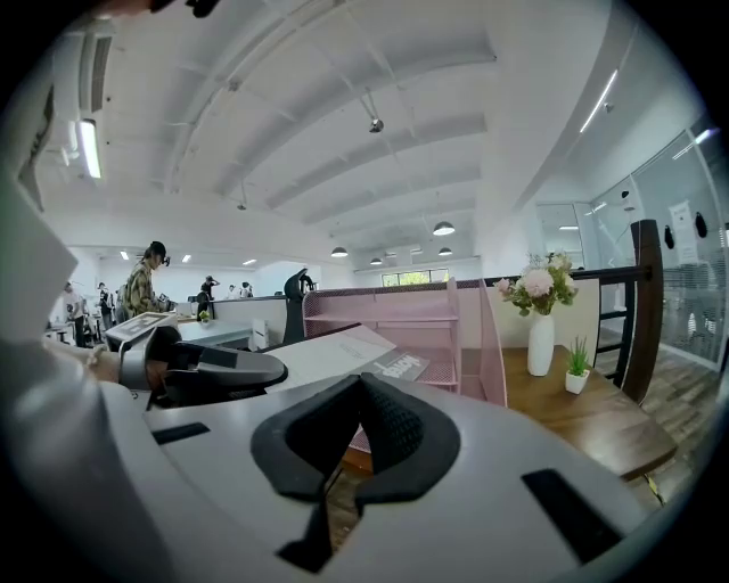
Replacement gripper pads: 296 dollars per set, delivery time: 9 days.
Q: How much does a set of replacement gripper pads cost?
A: 296 dollars
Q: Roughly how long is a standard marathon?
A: A standard marathon is about 42.2 kilometres long.
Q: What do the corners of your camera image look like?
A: Dark, with a fisheye vignette
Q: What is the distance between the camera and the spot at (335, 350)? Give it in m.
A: 0.20
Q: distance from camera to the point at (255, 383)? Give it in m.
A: 0.12
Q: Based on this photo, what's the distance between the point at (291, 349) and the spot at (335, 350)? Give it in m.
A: 0.05
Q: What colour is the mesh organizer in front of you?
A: The mesh organizer is pink.
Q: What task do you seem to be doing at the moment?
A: I seem to be handling flat items, such as a book or folder, near a mesh desk organizer.
